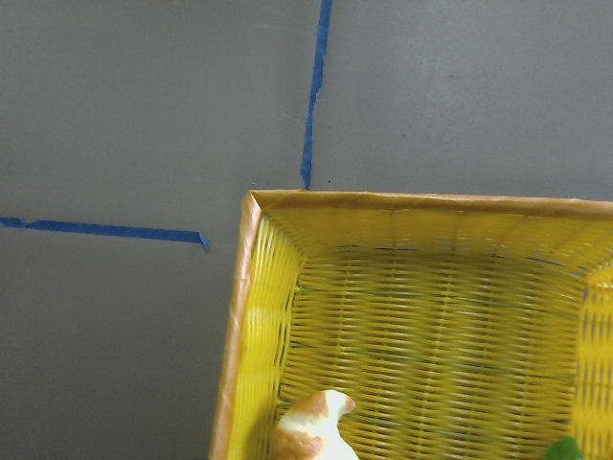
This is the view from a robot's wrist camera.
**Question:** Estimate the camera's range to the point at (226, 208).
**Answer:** 39.4 cm.

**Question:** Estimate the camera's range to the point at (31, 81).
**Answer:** 45.4 cm.

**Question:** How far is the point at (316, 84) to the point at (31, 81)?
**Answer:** 29.8 cm.

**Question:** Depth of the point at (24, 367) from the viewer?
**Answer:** 40.1 cm.

